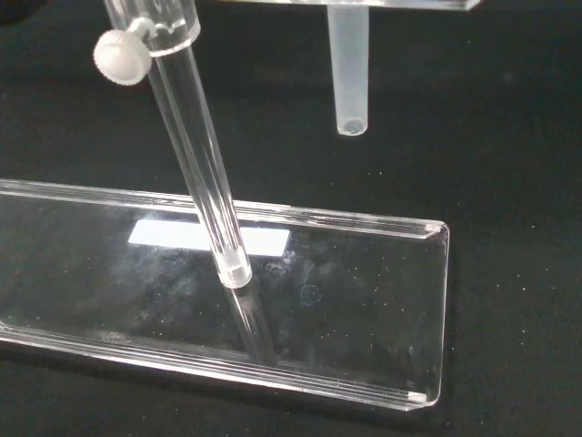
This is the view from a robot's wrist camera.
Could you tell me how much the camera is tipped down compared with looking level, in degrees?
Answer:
49 deg
